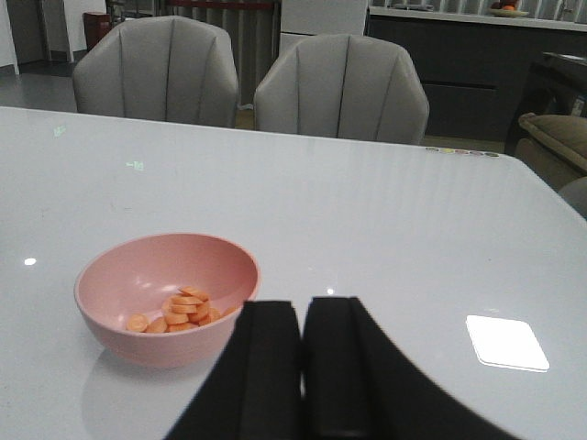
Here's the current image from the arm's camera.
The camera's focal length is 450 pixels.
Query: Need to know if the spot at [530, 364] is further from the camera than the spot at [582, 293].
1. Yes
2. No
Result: 2.
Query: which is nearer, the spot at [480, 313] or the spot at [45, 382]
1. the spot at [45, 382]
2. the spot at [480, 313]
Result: 1.
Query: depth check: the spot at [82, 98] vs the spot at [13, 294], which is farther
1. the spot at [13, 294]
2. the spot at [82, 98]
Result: 2.
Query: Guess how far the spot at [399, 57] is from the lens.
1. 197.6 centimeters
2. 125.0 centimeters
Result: 2.
